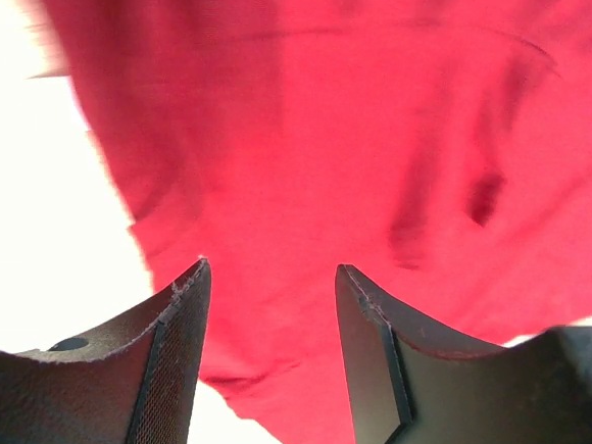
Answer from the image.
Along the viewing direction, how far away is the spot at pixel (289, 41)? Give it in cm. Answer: Depth: 18.4 cm.
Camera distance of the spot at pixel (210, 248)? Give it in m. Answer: I'd estimate 0.231 m.
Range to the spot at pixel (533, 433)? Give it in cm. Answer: It's 4.3 cm away.
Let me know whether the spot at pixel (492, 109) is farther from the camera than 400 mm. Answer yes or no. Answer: No.
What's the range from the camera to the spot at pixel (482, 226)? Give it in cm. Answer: About 26.5 cm.
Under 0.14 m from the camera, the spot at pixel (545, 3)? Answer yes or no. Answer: No.
